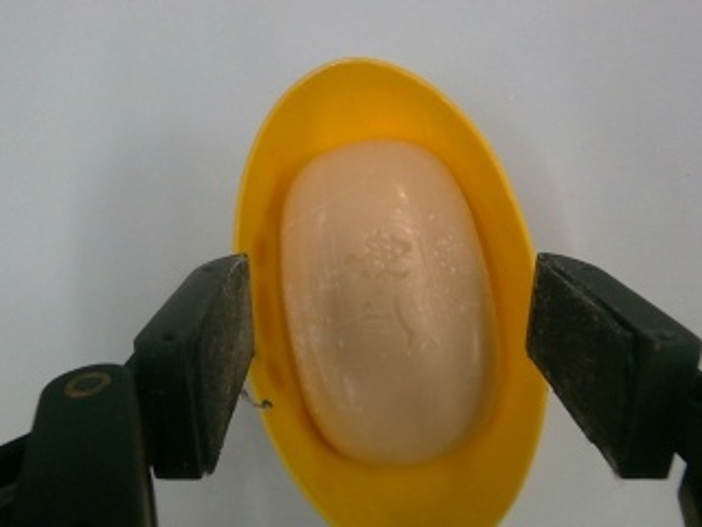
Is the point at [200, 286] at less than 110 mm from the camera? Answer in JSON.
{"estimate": true}

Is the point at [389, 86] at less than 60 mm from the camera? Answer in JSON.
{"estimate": false}

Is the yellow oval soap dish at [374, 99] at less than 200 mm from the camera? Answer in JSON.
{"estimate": true}

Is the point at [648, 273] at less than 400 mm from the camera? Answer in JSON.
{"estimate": true}

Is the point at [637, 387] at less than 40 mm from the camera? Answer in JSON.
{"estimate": false}

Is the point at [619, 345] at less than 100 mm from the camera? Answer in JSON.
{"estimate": true}

